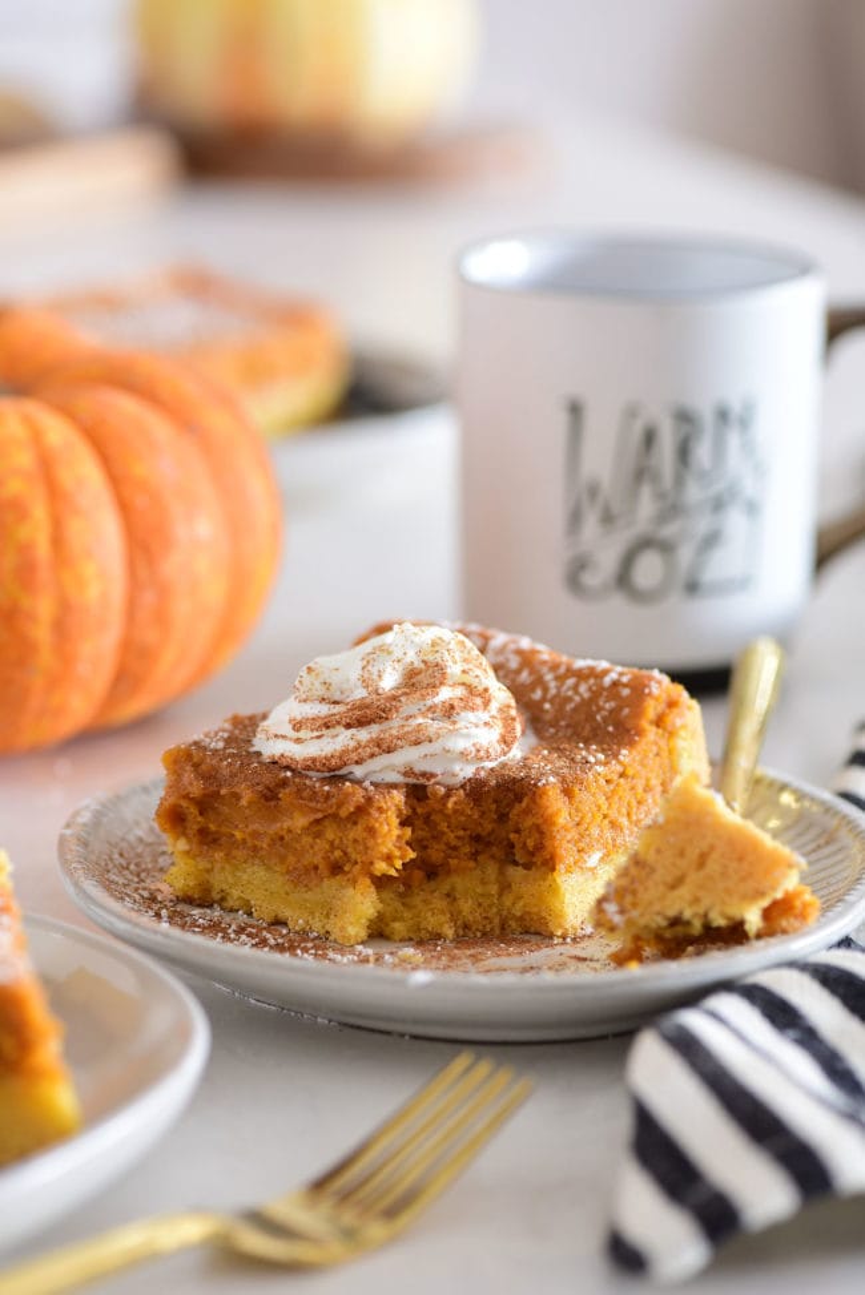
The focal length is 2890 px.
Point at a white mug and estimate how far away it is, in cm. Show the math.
Location: (638, 443)
Endpoints: (630, 239), (654, 662)
Size in pixels = √((654 - 630)² + (662 - 239)²) = 424 px
True size ≈ 9.4 cm
Depth = focal length × true size / size in pixels = 2890 × 9.4 / 424 = 64.1 cm
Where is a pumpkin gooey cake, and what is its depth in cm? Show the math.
Location: (429, 790)
Endpoints: (165, 834), (704, 746)
Size in pixels = √((704 - 165)² + (834 - 746)²) = 546 px
True size ≈ 9.7 cm
Depth = focal length × true size / size in pixels = 2890 × 9.7 / 546 = 51.3 cm
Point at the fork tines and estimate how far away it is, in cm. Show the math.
Location: (426, 1142)
Endpoints: (341, 1206), (511, 1070)
Size in pixels = √((511 - 341)² + (1206 - 1070)²) = 218 px
True size ≈ 3.3 cm
Depth = focal length × true size / size in pixels = 2890 × 3.3 / 218 = 43.7 cm
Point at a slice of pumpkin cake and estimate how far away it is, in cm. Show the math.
Location: (701, 882)
Endpoints: (598, 903), (803, 866)
Size in pixels = √((803 - 598)² + (903 - 866)²) = 208 px
True size ≈ 3.5 cm
Depth = focal length × true size / size in pixels = 2890 × 3.5 / 208 = 48.6 cm
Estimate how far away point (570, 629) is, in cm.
64.6
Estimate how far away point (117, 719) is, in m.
0.642
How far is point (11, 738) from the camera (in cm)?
62.0
